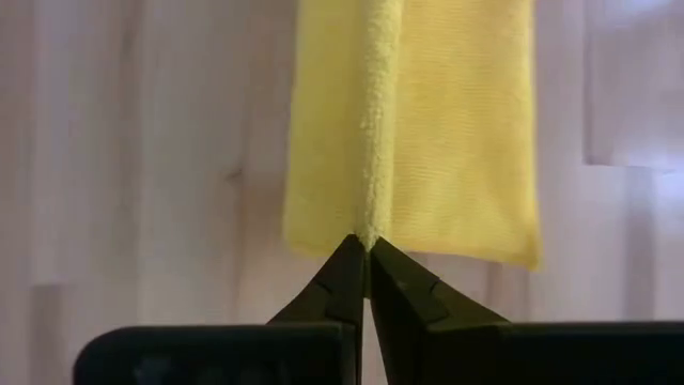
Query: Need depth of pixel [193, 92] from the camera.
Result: 6.1 inches.
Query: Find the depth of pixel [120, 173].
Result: 5.9 inches.
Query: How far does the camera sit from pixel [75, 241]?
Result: 5.8 inches.
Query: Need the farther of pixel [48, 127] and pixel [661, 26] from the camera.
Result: Pixel [661, 26].
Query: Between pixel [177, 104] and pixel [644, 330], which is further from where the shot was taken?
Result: Pixel [177, 104].
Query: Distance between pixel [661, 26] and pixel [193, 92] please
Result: 9.7 inches.
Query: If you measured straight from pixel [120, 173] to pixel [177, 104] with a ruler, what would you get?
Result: 1.5 inches.
